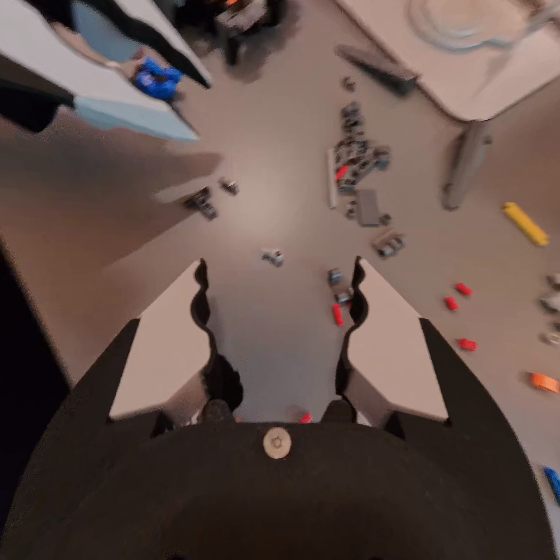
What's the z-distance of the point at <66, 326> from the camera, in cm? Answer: I'd estimate 16.3 centimetres.
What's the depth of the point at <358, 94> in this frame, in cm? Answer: 22.7 centimetres or so.
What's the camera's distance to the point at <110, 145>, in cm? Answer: The depth is 19.7 centimetres.
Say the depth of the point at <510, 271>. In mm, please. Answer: Maybe 192 millimetres.
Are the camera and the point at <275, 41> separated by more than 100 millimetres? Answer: Yes.
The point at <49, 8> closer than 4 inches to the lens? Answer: No.
